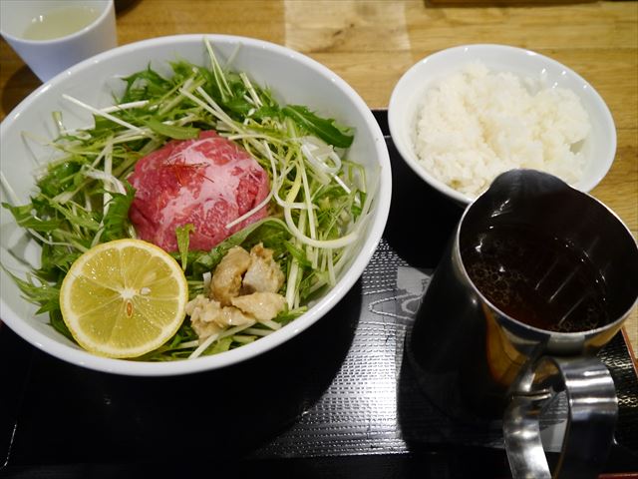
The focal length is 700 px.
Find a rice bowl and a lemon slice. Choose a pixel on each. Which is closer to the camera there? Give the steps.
Rice bowl: pixel (495, 107), depth ≈ 36.9 cm
Lemon slice: pixel (124, 298), depth ≈ 29.4 cm
Comparison: 29.4 < 36.9
Answer: lemon slice
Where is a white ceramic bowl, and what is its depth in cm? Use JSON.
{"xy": [499, 63], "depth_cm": 39.8}
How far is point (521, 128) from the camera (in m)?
0.357
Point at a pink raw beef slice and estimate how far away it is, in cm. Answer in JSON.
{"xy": [195, 191], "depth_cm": 32.5}
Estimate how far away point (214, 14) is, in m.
0.463
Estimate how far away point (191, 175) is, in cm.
32.7
